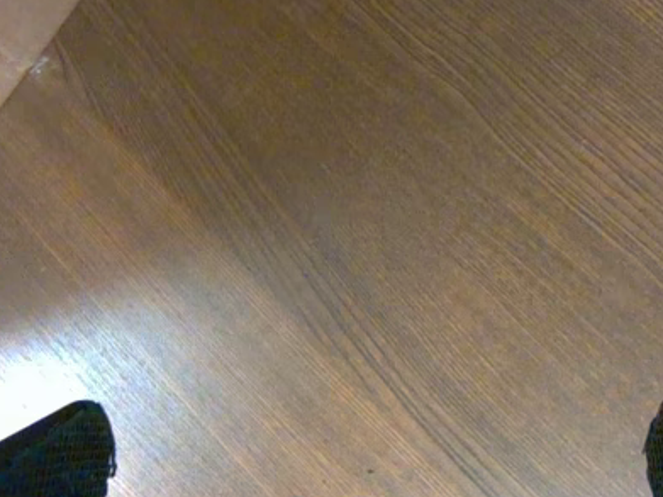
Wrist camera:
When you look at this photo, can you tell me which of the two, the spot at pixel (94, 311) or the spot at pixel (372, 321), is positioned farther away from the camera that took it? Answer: spot at pixel (94, 311)
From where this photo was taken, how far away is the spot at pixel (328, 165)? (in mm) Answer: 361
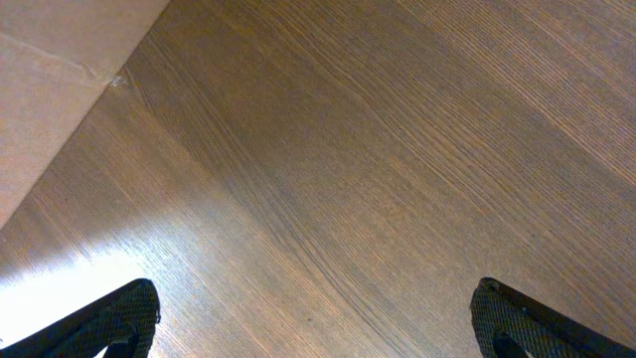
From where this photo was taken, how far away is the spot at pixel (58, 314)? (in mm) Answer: 425
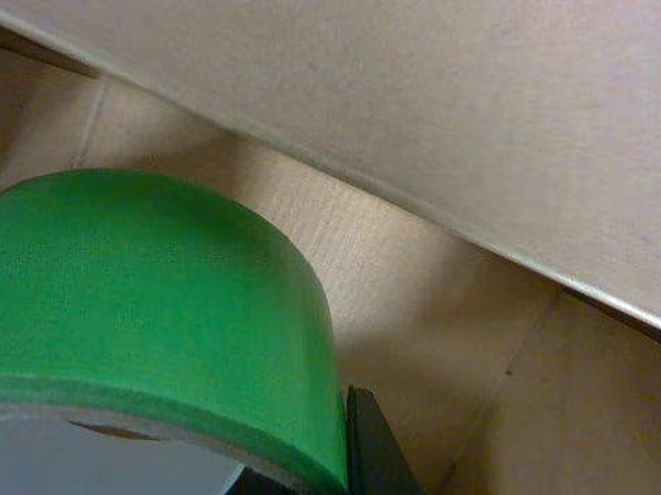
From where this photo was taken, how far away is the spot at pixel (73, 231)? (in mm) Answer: 71
